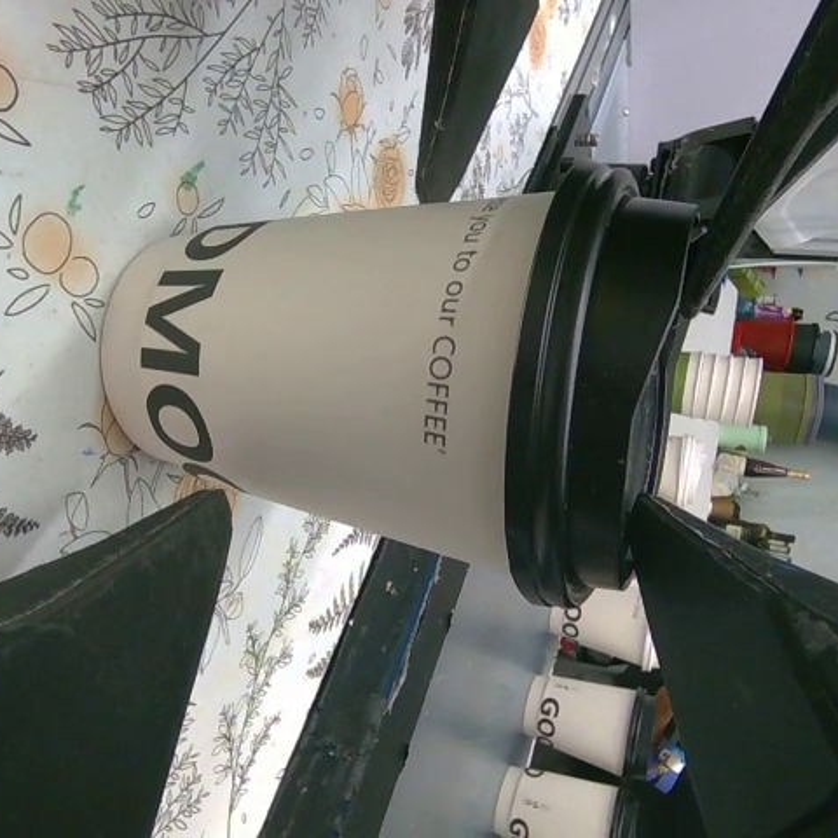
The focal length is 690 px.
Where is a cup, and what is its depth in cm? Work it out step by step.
Location: (597, 723)
Edges: (582, 759), (595, 685)
Apparent size = sqrt((595 - 582)^2 + (759 - 685)^2) = 75 px
Actual size: about 7.1 cm
Distance from the camera = focal length * actual size / apparent size = 690 * 7.1 / 75 = 65.3 cm
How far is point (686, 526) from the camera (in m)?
0.121
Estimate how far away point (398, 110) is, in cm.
27.1
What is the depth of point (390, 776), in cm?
36.3
